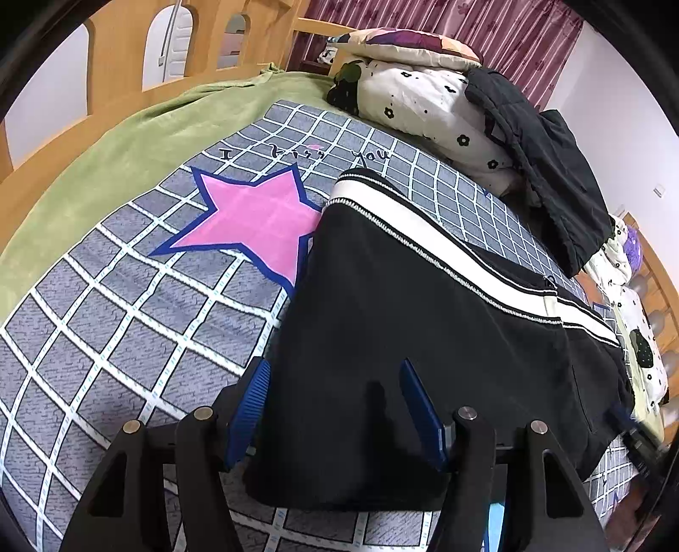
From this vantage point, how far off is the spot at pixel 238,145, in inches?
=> 10.8 in
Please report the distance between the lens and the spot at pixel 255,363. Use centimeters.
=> 10.5 cm
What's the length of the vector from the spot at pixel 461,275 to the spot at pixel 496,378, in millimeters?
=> 96 mm
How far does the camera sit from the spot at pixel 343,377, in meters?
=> 0.127 m
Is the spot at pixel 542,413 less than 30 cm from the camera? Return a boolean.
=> True
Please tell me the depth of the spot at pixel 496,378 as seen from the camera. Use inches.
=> 6.7 in
